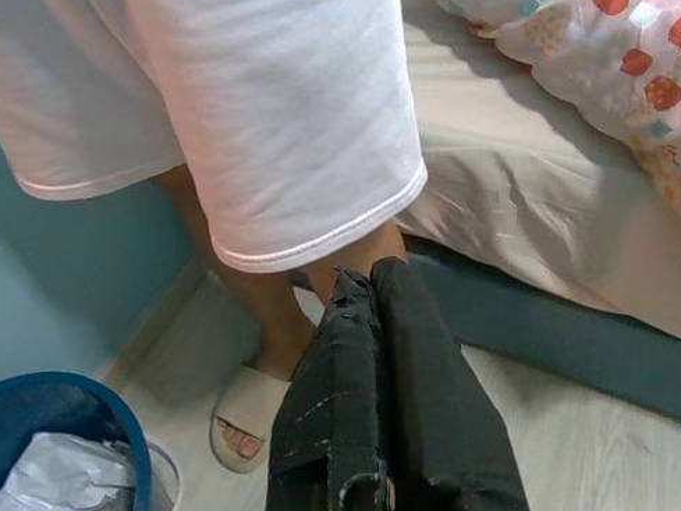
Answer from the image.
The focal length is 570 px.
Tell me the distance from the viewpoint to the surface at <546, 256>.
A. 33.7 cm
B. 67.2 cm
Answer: B.
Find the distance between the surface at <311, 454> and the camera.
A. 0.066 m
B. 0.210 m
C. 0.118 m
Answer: A.
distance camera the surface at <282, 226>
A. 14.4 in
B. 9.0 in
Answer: A.
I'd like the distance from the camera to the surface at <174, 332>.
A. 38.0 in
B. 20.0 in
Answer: A.
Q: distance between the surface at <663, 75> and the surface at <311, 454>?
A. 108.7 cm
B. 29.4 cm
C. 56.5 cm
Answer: C.
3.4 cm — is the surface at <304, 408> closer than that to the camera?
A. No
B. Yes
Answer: A.
